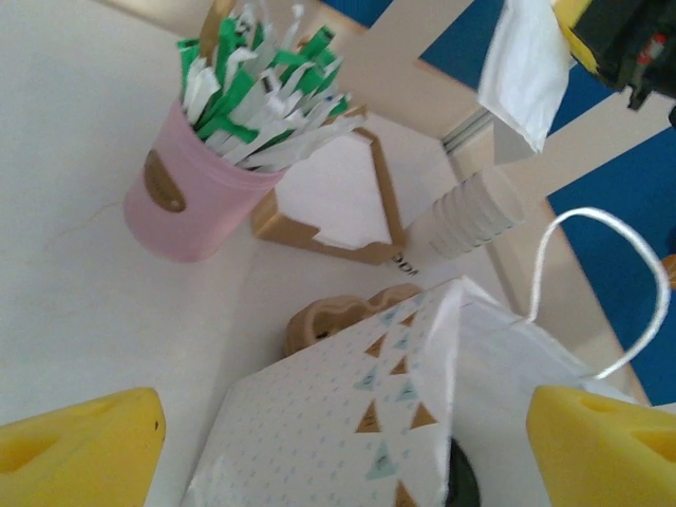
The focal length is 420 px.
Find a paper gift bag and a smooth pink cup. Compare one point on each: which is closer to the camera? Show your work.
Paper gift bag: pixel (345, 423), depth ≈ 20.5 cm
Smooth pink cup: pixel (219, 192), depth ≈ 32.9 cm
Compare the depths: 20.5 < 32.9
Closer: paper gift bag
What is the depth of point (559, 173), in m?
0.827
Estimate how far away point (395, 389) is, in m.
0.190
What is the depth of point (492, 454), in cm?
35.4
